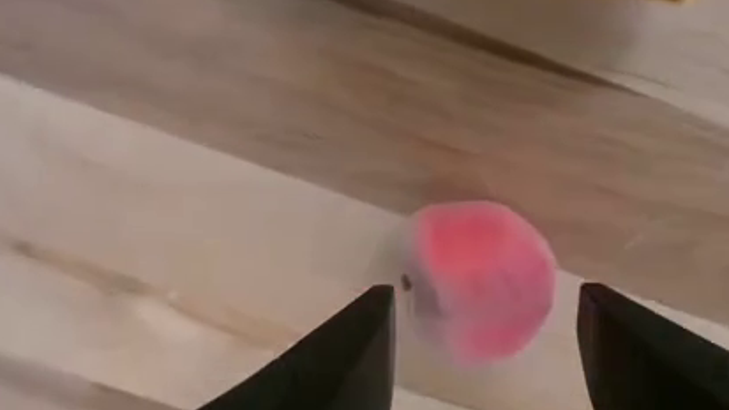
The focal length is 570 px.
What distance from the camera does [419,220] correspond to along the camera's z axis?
0.121 metres

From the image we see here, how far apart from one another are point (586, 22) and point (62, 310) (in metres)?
0.146

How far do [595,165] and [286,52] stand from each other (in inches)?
2.54

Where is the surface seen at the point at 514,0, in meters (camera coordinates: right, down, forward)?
(0.027, -0.036, 0.100)

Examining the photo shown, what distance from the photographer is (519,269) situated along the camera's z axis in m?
0.098

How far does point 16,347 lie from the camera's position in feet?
0.563

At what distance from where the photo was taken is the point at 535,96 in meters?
0.107

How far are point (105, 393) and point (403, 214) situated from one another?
0.358 ft

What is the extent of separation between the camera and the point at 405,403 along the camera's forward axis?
0.499 ft

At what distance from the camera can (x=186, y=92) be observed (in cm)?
12.3

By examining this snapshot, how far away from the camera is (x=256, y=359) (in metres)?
0.155

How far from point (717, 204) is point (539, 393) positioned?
6.4cm

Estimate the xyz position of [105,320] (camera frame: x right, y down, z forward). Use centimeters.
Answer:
(-6.7, 3.0, 16.0)

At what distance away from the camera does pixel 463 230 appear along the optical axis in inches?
4.14

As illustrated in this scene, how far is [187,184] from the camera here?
133 mm

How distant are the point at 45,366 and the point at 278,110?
0.111 metres

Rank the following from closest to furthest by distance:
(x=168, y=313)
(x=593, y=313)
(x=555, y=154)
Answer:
(x=593, y=313)
(x=555, y=154)
(x=168, y=313)

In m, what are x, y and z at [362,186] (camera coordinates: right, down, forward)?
(0.000, -0.004, 0.124)

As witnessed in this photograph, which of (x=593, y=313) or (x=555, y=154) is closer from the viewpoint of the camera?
(x=593, y=313)

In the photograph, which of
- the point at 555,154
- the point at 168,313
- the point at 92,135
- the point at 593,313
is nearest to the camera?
the point at 593,313

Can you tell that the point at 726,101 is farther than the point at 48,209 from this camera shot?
No

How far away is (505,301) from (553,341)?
1.79 inches

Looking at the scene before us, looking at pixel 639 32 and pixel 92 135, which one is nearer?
pixel 639 32
